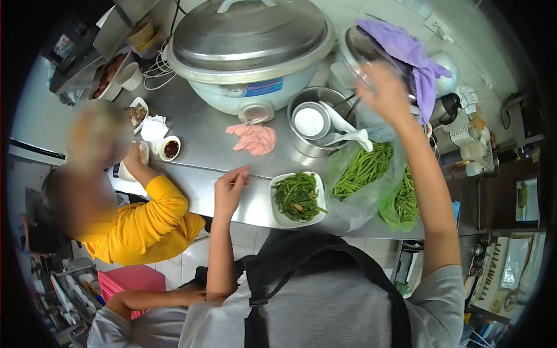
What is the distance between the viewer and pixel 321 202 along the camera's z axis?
50.1 cm

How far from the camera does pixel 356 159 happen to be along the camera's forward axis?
0.46 meters

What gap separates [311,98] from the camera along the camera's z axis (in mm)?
539

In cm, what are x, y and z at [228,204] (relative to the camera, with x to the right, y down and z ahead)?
(-10.9, 4.9, 36.6)

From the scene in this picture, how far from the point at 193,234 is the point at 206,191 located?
0.36 meters

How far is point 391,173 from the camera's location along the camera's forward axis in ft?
1.47

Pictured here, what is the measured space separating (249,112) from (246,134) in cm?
9.8

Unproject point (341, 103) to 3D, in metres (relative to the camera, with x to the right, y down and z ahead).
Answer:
(0.182, -0.234, 0.471)

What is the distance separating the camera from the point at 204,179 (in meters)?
0.54

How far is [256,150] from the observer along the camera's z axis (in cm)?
53.6

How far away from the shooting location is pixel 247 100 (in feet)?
1.35

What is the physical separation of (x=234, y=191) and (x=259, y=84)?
24.4 centimetres

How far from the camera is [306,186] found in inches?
19.71

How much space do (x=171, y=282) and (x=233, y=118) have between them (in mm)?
1551

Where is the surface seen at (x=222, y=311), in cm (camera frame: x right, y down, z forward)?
(-8.2, 18.4, 19.5)

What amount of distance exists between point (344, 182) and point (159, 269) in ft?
5.42

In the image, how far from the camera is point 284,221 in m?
0.51
